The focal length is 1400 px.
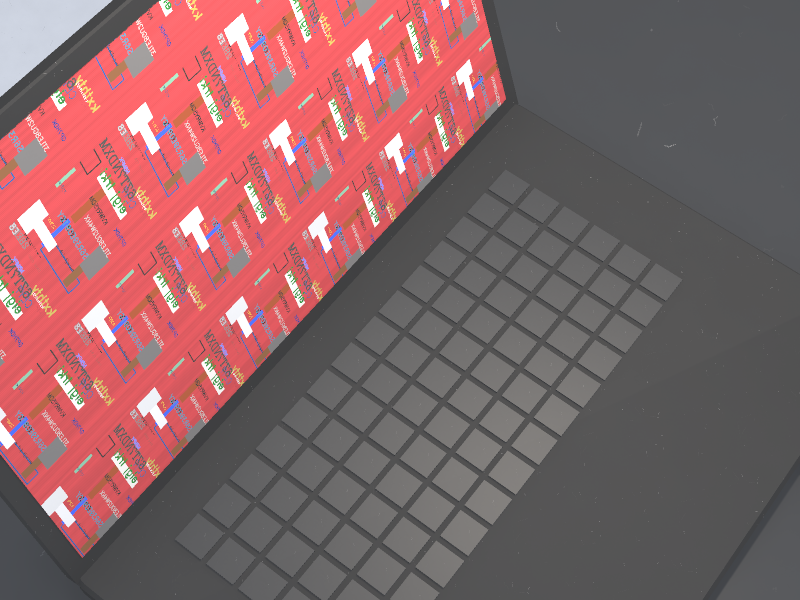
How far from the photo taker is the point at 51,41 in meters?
1.59

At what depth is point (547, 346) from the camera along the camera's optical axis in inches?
27.36

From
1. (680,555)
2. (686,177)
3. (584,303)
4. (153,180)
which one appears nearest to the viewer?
(153,180)

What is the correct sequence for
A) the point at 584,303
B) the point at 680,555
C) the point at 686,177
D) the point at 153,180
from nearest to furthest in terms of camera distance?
1. the point at 153,180
2. the point at 680,555
3. the point at 584,303
4. the point at 686,177

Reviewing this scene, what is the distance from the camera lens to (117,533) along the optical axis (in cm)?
63.9

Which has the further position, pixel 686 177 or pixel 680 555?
pixel 686 177

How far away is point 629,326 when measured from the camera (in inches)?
27.58

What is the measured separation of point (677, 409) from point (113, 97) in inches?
12.20

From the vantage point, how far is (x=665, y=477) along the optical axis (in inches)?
26.03

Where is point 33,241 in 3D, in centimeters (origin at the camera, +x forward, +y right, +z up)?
(54.2, -14.2, 2.3)

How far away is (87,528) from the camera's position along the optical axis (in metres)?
0.62

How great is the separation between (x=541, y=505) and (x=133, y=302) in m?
0.21

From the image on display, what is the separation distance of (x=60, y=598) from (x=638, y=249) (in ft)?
1.10

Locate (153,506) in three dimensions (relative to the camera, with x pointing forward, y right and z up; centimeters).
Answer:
(64.8, -11.4, -9.6)

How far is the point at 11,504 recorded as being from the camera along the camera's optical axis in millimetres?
582

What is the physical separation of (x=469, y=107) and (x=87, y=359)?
0.26 metres

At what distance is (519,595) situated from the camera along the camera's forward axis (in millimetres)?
631

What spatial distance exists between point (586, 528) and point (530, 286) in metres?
0.13

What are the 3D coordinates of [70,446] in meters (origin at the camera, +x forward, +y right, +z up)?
(0.596, -0.141, -0.063)

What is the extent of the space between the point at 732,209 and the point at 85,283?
36.0 centimetres

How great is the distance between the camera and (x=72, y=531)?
0.61 meters

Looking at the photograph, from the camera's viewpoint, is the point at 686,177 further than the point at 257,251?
Yes
